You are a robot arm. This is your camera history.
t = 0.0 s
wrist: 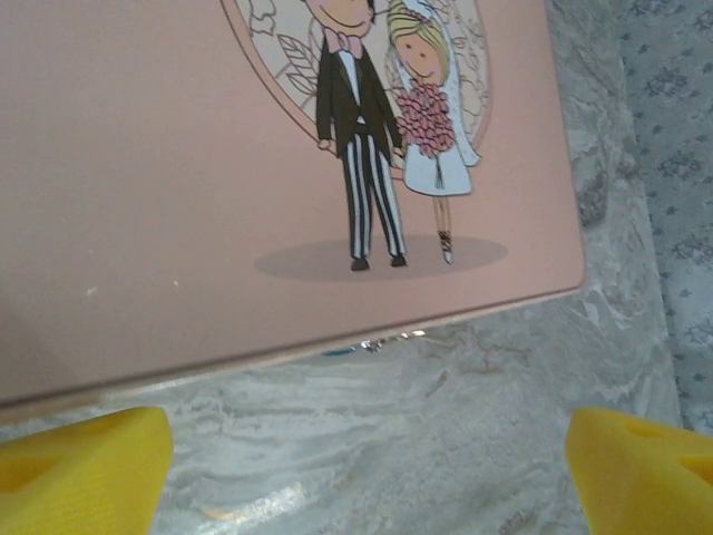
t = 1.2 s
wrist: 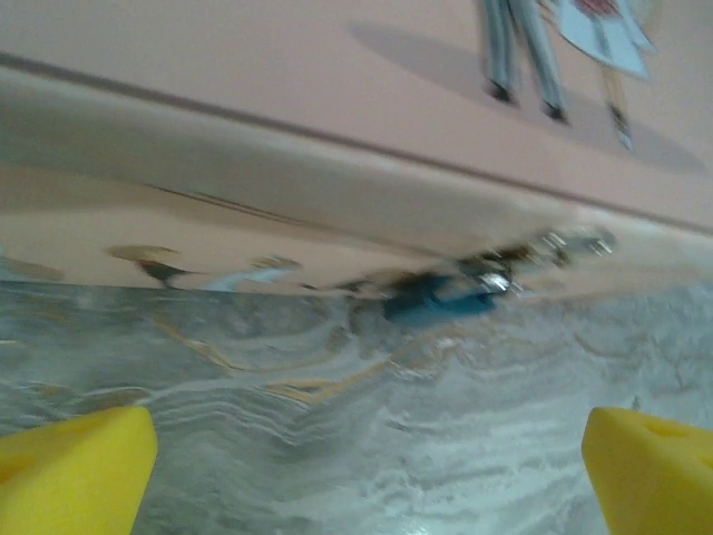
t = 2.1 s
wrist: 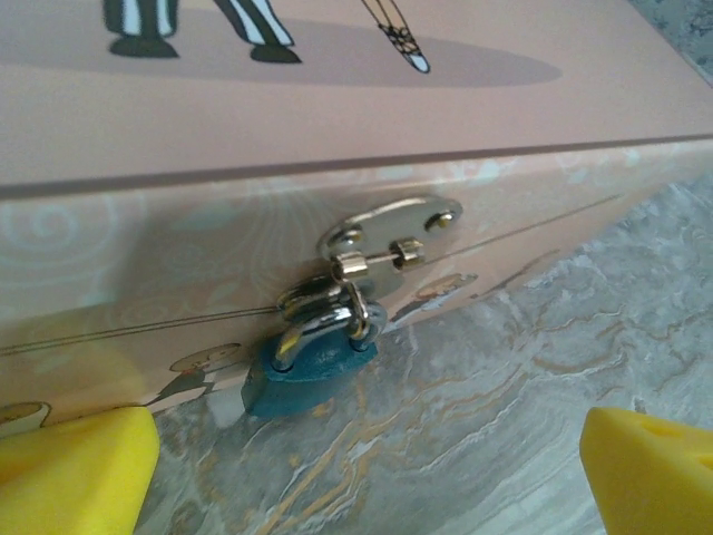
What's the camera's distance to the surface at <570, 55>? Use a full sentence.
The picture puts the surface at <570, 55> at a depth of 9.8 centimetres.
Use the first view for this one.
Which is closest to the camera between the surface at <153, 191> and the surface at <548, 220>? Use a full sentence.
Comparing the surface at <153, 191> and the surface at <548, 220>, the smaller distance from the camera belongs to the surface at <153, 191>.
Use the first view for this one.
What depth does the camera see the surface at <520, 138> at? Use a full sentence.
The range from the camera to the surface at <520, 138> is 18.5 centimetres.
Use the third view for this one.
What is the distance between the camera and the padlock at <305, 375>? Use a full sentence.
The distance from the camera to the padlock at <305, 375> is 8.7 centimetres.
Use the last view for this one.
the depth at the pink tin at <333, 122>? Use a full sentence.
The pink tin at <333, 122> lies at roughly 5.5 centimetres from the camera.
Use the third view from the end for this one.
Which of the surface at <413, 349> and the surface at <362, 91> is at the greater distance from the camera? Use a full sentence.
Of the surface at <413, 349> and the surface at <362, 91>, the more distant from the viewpoint is the surface at <413, 349>.
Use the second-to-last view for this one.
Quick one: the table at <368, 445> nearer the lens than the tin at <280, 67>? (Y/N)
N
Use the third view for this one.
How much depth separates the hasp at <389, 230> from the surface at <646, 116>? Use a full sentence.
The depth gap between the hasp at <389, 230> and the farther surface at <646, 116> is 3.3 centimetres.
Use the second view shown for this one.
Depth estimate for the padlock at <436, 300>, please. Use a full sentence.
The camera sees the padlock at <436, 300> at a depth of 12.3 centimetres.
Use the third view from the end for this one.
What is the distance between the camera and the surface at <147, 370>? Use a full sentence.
Relative to the camera, the surface at <147, 370> sits at a depth of 8.0 centimetres.
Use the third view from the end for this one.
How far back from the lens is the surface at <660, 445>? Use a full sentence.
The picture puts the surface at <660, 445> at a depth of 7.1 centimetres.
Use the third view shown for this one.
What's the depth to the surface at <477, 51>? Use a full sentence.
The range from the camera to the surface at <477, 51> is 8.0 centimetres.
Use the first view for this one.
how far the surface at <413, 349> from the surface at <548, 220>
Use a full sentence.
Measured in 3D, the distance from the surface at <413, 349> to the surface at <548, 220> is 10.3 centimetres.
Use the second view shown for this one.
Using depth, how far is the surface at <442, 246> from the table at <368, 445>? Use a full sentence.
The surface at <442, 246> and the table at <368, 445> are 7.6 centimetres apart.
